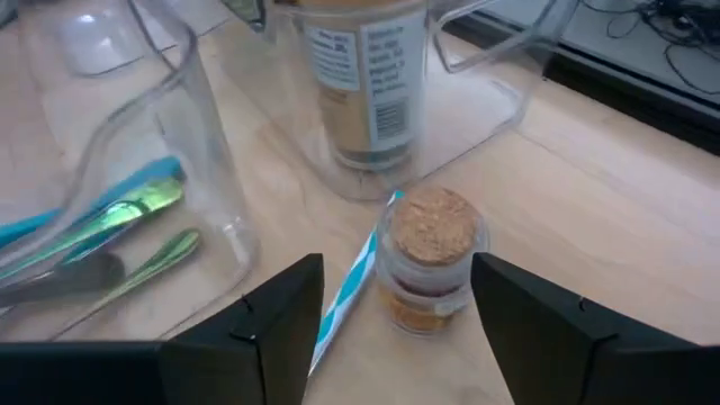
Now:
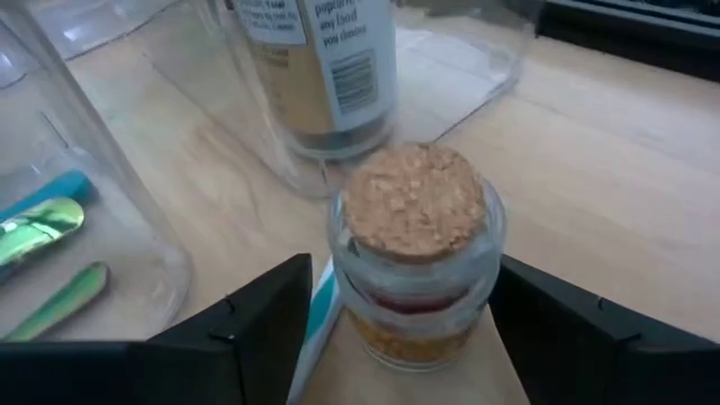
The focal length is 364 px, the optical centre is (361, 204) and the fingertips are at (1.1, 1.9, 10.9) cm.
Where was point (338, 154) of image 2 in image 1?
[371, 167]
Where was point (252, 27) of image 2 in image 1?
[322, 75]
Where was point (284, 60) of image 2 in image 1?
[342, 100]
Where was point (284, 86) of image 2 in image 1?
[339, 116]
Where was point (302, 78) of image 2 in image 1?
[354, 113]
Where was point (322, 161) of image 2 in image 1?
[360, 172]
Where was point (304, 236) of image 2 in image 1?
[340, 226]
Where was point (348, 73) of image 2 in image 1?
[387, 112]
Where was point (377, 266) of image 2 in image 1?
[400, 260]
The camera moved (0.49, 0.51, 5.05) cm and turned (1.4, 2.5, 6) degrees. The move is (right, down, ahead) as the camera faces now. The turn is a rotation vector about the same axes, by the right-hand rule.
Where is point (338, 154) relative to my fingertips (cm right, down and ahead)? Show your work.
In image 1: (371, 167)
Lens distortion: small
Corrected for the turn = (371, 167) rotated by (-1.4, -2.5, -6) degrees = (352, 176)
Parallax in y = 176 − 154 = 22 px
Pixels from centre = 176 − 204 = -28 px
Depth = (focal length × move down − pixels from centre × move ahead) ÷ parallax = (364 × 0.51 − (-28) × 5.05) ÷ 22 = (185.64 − (-141.4)) ÷ 22 = 327.04 ÷ 22 = 14.9 cm
Right of the camera = (x − centre x) × depth ÷ focal length = (338 − 361) × 14.9 ÷ 364 = -0.9 cm
Down from the camera = (y − centre y) × depth ÷ focal length = (154 − 204) × 14.9 ÷ 364 = -2.0 cm
From the fingertips = (right, down, depth) − fingertips = (-0.9, -2.0, 14.9) − (1.1, 1.9, 10.9) = (-2.0, -3.9, 4.0) cm
Would closing now pinch that exact spot? no
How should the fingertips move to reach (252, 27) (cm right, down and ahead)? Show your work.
In image 1: (322, 75)
Lens distortion: small
Corrected for the turn = (322, 75) rotated by (-1.4, -2.5, -6) degrees = (293, 90)
Parallax in y = 90 − 27 = 63 px
Pixels from centre = 90 − 204 = -114 px
Depth = (focal length × move down − pixels from centre × move ahead) ÷ parallax = (364 × 0.51 − (-114) × 5.05) ÷ 63 = (185.64 − (-575.7)) ÷ 63 = 761.34 ÷ 63 = 12.1 cm
Right of the camera = (x − centre x) × depth ÷ focal length = (252 − 361) × 12.1 ÷ 364 = -3.6 cm
Down from the camera = (y − centre y) × depth ÷ focal length = (27 − 204) × 12.1 ÷ 364 = -5.9 cm
From the fingertips = (right, down, depth) − fingertips = (-3.6, -5.9, 12.1) − (1.1, 1.9, 10.9) = (-4.7, -7.8, 1.2) cm
Would closing now pinch that exact spot? no
